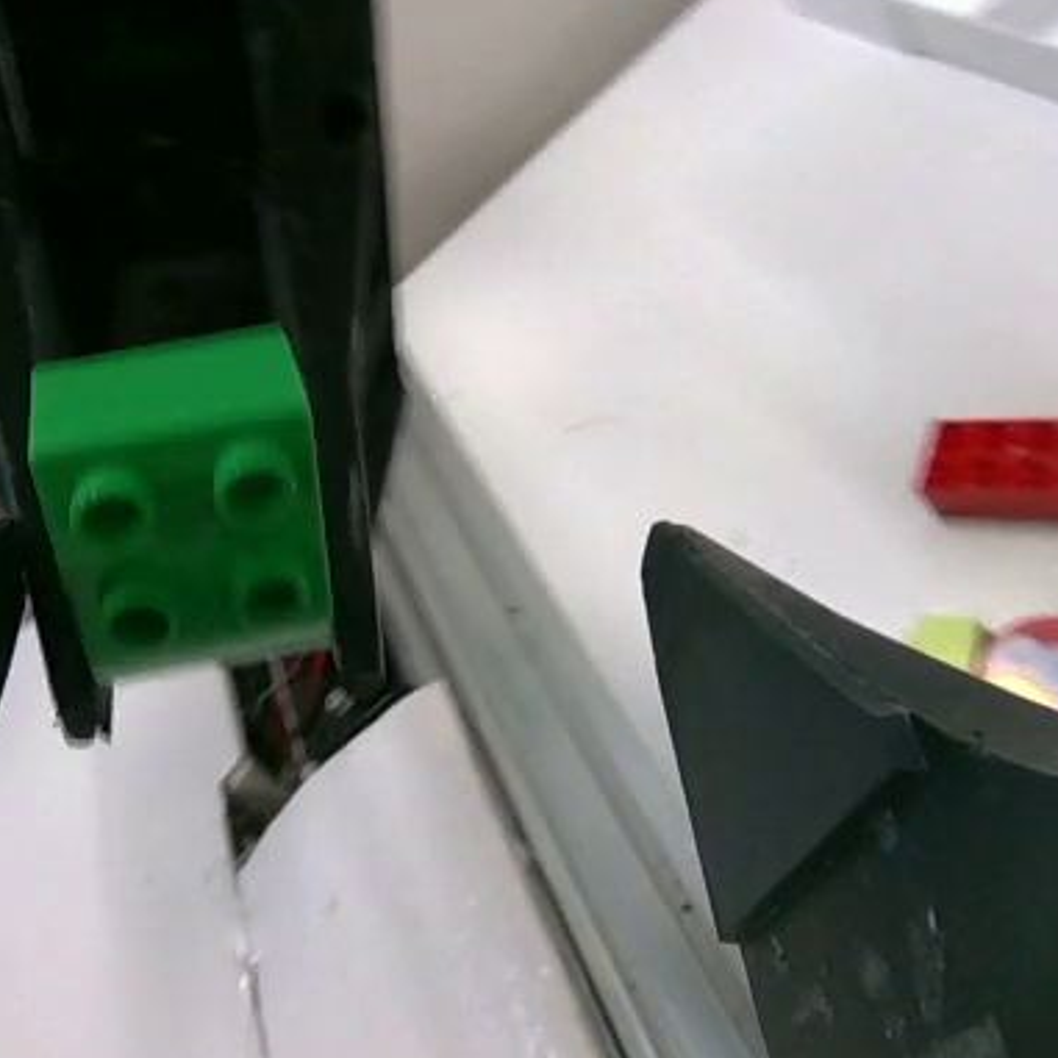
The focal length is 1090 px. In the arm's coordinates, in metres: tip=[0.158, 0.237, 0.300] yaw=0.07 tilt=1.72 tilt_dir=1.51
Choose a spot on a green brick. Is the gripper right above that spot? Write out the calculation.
Green brick: pixel (170, 456)
Where the gripper would land: (328, 548)
Error right in the picture ≈ 0.006 m, ignoring height (the point only appears left of the landing spot because of the viewpoint)
Error up in the picture ≈ -0.013 m, ignoring height (the point only appears above the landing spot because of the viewpoint)
Picture right, in the arm's axes = (cos(yaw), sin(yaw)) = (cos(0.07), sin(0.07)) = (0.998, 0.070)
Picture up, in the arm's axes = (-sin(yaw), cos(yaw)) = (-0.070, 0.998)
Move = error right × picture right + error up × picture up = 0.006 × (0.998, 0.070) + (-0.013) × (-0.070, 0.998) = (0.007, -0.013) m
New position = tip + move = (0.158, 0.237) + (0.007, -0.013) = (0.165, 0.224) m
Distance to move = √(0.007² + (-0.013)²) = 0.015 m
Lined up (within 0.02 m)? 0.015 < 0.02, so yes
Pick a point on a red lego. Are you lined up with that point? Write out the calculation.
Red lego: pixel (992, 470)
Where the gripper would land: (328, 548)
Error right in the picture ≈ 0.078 m
Error up in the picture ≈ 0.180 m
Picture right, in the arm's axes = (cos(yaw), sin(yaw)) = (cos(0.07), sin(0.07)) = (0.998, 0.070)
Picture up, in the arm's axes = (-sin(yaw), cos(yaw)) = (-0.070, 0.998)
Move = error right × picture right + error up × picture up = 0.078 × (0.998, 0.070) + 0.180 × (-0.070, 0.998) = (0.065, 0.185) m
New position = tip + move = (0.158, 0.237) + (0.065, 0.185) = (0.223, 0.422) m
Distance to move = √(0.065² + 0.185²) = 0.196 m
Lined up (within 0.02 m)? 0.196 ≥ 0.02, so no
